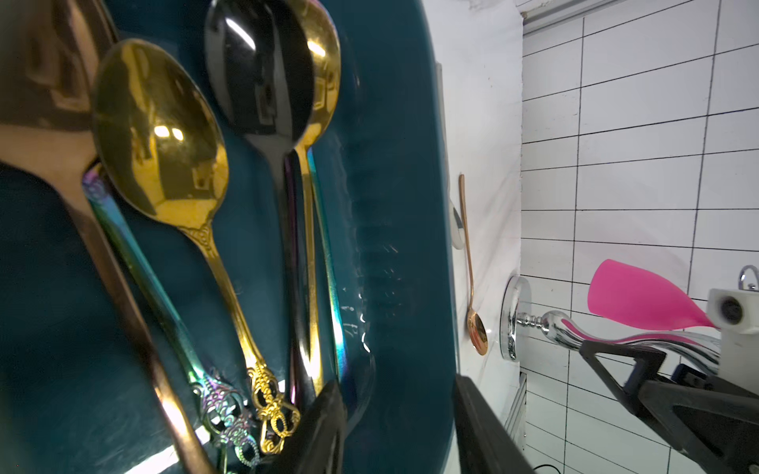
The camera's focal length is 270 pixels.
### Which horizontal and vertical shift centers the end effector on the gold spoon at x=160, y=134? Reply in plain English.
Lining up the fingers on the gold spoon at x=160, y=134 means moving them 6.6 cm left and 7.8 cm up.

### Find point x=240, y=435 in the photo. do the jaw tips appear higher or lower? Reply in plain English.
In the photo, the jaw tips appear higher than point x=240, y=435.

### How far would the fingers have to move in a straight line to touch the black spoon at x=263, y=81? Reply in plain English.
The distance separating the black spoon at x=263, y=81 from the fingertips is 11.3 cm.

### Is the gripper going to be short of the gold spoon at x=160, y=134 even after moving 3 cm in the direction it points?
no

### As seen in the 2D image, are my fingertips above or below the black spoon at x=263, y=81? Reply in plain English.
The fingertips appear below the black spoon at x=263, y=81 in the 2D image.

